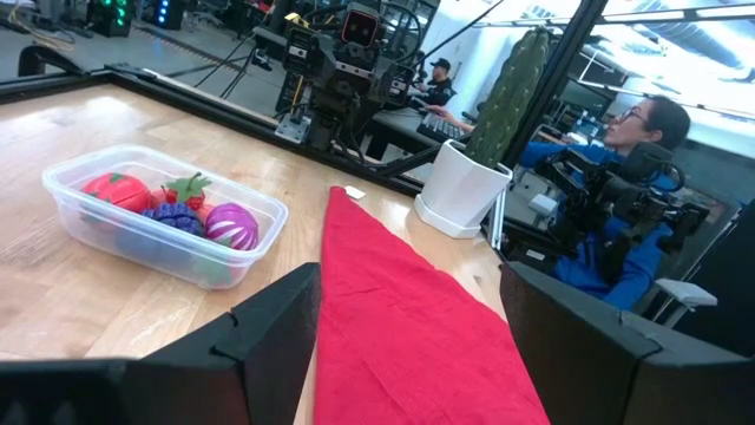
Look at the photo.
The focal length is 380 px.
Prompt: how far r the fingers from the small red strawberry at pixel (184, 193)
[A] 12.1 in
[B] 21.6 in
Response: [A]

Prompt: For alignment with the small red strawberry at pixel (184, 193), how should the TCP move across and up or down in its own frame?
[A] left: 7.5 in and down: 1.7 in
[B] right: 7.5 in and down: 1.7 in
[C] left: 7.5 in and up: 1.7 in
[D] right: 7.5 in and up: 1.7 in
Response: [A]

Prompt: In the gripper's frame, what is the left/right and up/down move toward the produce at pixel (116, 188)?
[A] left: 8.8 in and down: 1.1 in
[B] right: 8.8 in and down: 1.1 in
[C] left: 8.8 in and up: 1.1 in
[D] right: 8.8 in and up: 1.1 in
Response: [A]

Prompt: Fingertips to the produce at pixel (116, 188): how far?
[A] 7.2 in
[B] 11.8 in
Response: [B]

